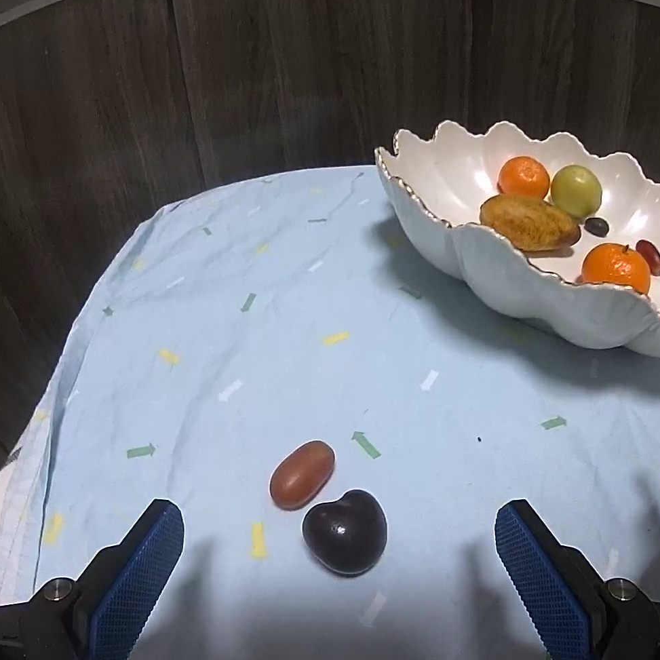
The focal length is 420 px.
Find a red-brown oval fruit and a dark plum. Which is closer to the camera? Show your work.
Red-brown oval fruit: at (301, 473), depth ≈ 15.4 cm
Dark plum: at (345, 530), depth ≈ 13.0 cm
Comparison: 13.0 < 15.4
Answer: dark plum
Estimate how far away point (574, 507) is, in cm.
14.9
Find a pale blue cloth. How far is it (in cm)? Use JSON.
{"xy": [275, 348], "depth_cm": 21.8}
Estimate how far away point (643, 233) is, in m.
0.275
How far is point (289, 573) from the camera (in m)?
0.140
